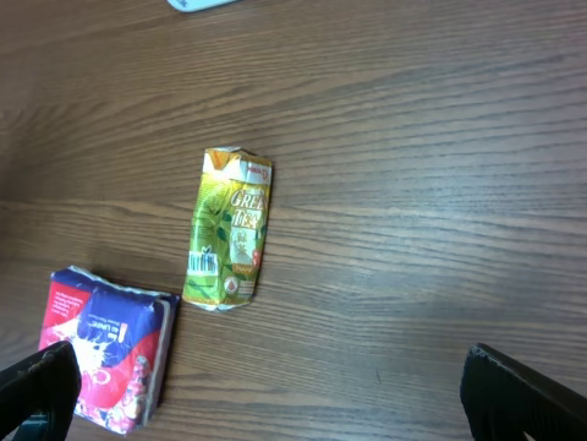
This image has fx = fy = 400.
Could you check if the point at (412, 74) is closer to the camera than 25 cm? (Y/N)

N

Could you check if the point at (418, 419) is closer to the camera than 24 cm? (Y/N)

N

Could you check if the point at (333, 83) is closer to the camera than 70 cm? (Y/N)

Y

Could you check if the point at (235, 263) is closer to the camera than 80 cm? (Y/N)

Y

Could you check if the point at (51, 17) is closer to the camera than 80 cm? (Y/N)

Y

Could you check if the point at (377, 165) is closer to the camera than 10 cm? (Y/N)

N

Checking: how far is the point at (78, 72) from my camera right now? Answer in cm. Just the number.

47.4

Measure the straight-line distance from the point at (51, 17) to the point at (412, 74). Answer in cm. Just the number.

47.4

